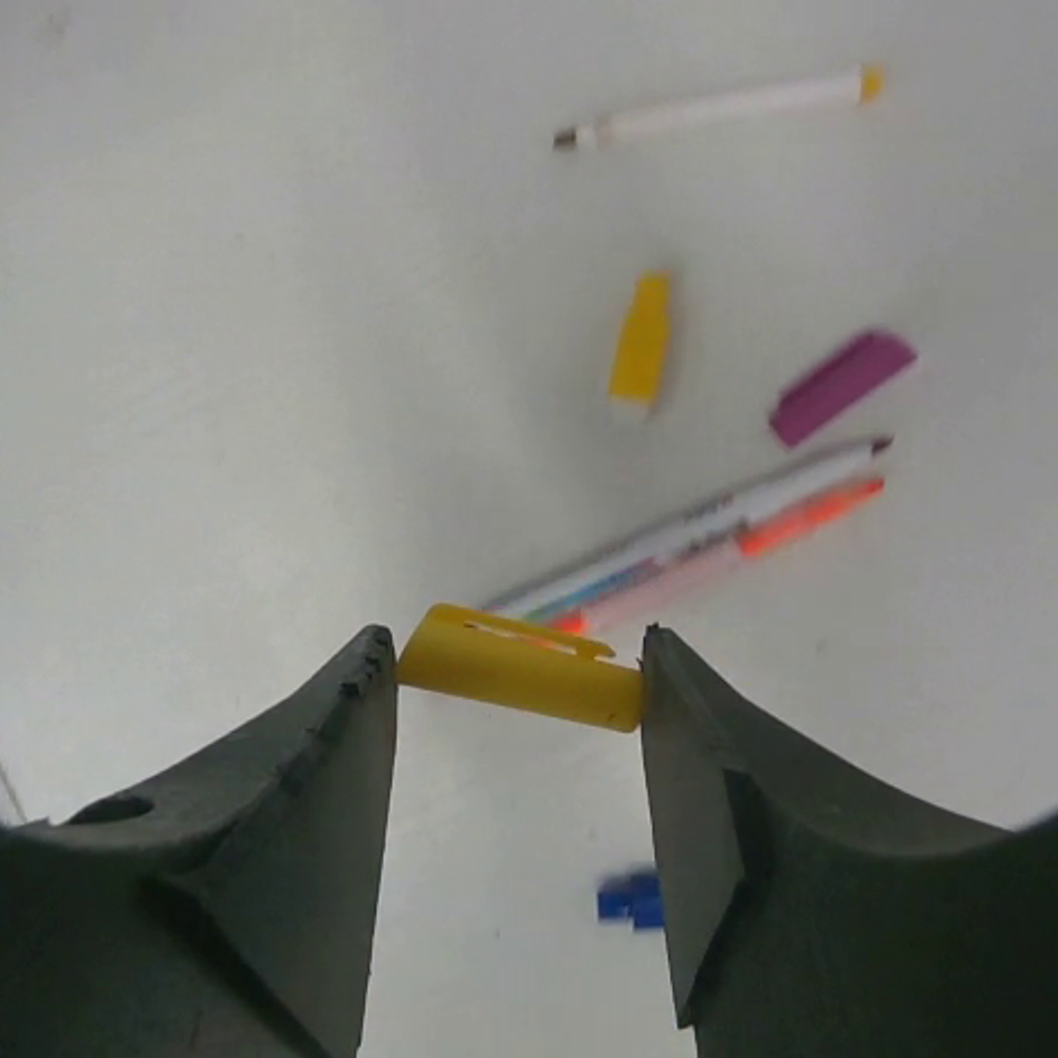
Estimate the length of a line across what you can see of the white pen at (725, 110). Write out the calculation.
Actual span ≈ 9.0 cm
Edges: (554, 143), (882, 80)
Apparent span = √((882 − 554)² + (143 − 80)²) = 334 px
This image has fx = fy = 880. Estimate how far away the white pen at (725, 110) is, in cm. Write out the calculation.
Distance from the camera = focal length × actual span ÷ apparent span = 880 × 9.0 ÷ 334 = 23.7 cm
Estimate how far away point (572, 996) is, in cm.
27.3
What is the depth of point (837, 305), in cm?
24.3
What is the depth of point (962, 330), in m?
0.242
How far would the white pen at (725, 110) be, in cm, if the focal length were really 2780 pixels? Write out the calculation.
Distance from the camera = focal length × actual span ÷ apparent span = 2780 × 9.0 ÷ 334 = 74.9 cm
